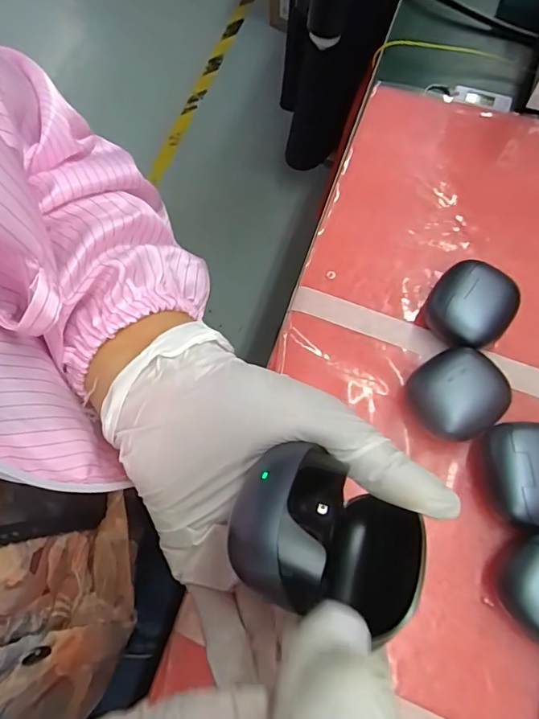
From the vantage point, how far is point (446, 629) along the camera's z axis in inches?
10.15

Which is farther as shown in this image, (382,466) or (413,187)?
(413,187)

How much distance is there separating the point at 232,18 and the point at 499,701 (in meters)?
2.03

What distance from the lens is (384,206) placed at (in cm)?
36.2

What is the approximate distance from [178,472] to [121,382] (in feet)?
0.14

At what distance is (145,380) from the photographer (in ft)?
0.62

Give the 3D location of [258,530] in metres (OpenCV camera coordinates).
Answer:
(-0.003, 0.053, 0.149)

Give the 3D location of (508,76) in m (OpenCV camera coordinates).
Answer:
(0.211, -0.250, 0.429)

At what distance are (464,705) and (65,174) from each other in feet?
1.09

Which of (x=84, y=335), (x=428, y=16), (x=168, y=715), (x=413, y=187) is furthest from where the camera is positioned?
(x=428, y=16)

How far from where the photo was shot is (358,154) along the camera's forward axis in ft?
1.29

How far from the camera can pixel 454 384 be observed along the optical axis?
10.89 inches

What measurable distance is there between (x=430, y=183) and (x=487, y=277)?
0.356ft

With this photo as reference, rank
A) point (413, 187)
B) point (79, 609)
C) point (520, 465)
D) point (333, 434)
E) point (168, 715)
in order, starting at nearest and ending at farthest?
point (168, 715) → point (333, 434) → point (79, 609) → point (520, 465) → point (413, 187)

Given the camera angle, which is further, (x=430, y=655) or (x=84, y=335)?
(x=430, y=655)

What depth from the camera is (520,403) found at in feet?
0.99

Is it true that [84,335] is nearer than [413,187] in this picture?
Yes

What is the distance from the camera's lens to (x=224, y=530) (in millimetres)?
188

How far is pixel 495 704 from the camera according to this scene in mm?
244

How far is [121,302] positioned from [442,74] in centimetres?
37.8

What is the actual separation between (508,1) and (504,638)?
0.53 m

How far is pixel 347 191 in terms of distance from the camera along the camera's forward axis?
1.211 feet

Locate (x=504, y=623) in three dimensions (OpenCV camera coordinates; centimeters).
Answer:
(12.5, 14.0, 25.8)
